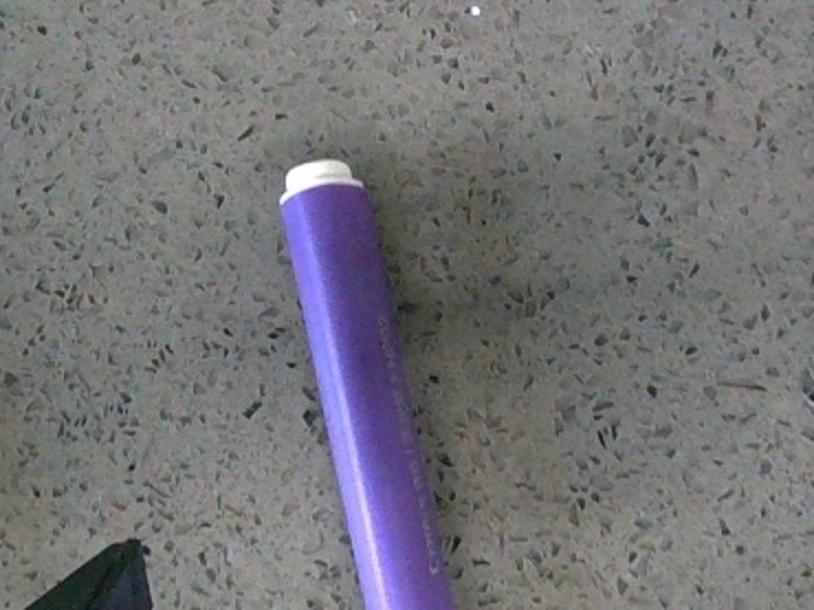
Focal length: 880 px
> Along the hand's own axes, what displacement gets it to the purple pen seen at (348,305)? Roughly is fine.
left 19 mm; up 8 mm; forward 59 mm
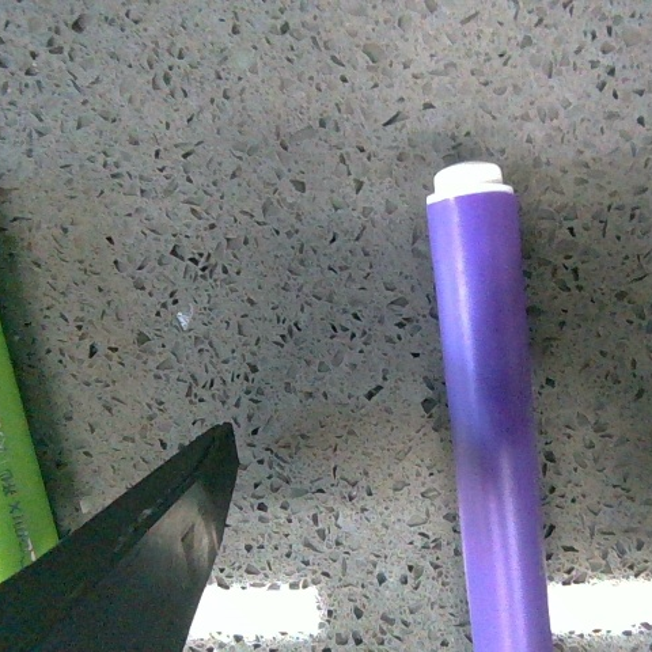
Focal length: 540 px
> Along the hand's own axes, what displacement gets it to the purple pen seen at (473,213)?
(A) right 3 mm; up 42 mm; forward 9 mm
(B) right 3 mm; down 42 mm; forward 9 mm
(A)
